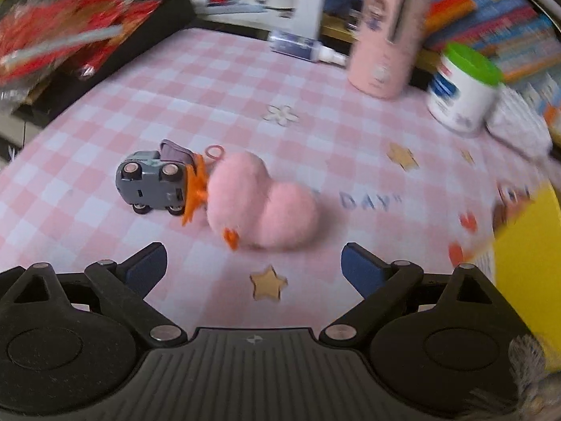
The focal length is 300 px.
the pink plush chick at column 253, row 210 aperture needed (cm): 7
closer: the pink plush chick at column 253, row 210 or the pink cylinder at column 397, row 2: pink plush chick
d(the pink cylinder at column 397, row 2, the pink plush chick at column 253, row 210) (cm): 29
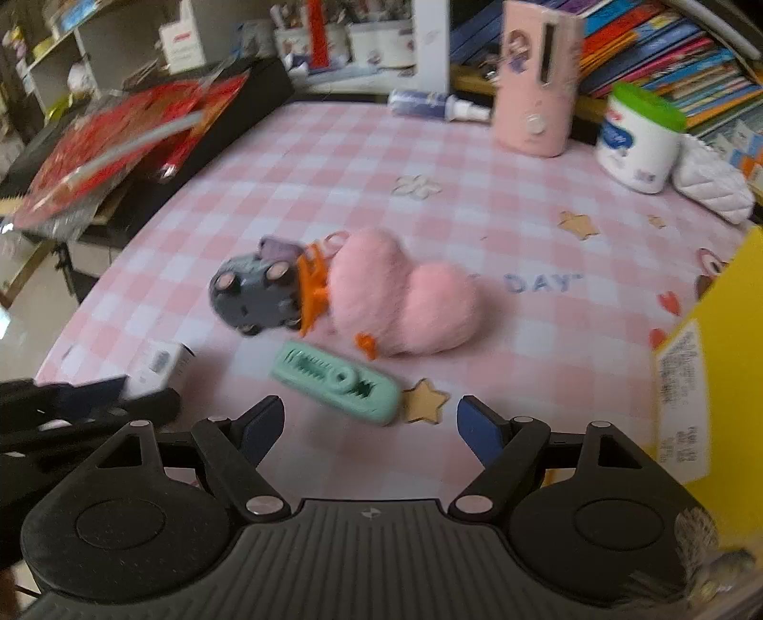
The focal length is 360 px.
the plush at column 393, row 304 aperture needed (cm): 5
closer: the plush at column 393, row 304 or the green lid at column 639, row 106: plush
d(the plush at column 393, row 304, the green lid at column 639, row 106) (cm): 33
